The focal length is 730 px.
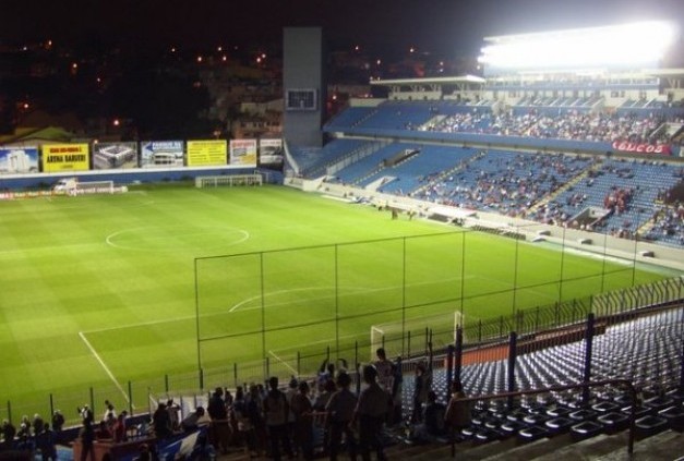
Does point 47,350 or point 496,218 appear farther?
point 496,218

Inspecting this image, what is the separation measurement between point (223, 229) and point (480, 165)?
21.9m

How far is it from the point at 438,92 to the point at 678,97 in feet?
87.2

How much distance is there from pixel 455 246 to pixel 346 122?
37.2 m

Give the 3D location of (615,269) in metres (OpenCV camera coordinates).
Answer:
(12.68, 1.82, 33.81)

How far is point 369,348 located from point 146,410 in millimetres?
7544

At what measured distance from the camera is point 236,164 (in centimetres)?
6925

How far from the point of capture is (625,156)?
47719mm

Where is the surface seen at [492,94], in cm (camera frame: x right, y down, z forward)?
(1350, -1223, 6550)

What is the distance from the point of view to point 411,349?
22.4m

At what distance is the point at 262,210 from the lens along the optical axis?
52.3m

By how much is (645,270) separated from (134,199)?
38618 mm

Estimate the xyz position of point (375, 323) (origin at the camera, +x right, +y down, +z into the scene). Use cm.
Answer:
(119, 327, 2572)

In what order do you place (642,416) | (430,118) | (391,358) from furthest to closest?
1. (430,118)
2. (391,358)
3. (642,416)

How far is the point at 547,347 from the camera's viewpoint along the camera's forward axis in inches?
747

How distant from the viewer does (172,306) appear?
1081 inches

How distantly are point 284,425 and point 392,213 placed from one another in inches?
1589

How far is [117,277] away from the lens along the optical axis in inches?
1260

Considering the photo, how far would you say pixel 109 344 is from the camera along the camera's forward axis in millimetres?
23203

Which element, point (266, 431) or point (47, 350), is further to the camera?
point (47, 350)

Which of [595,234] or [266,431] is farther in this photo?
[595,234]

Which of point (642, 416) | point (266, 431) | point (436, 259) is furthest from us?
point (436, 259)

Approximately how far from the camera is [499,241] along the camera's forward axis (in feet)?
135
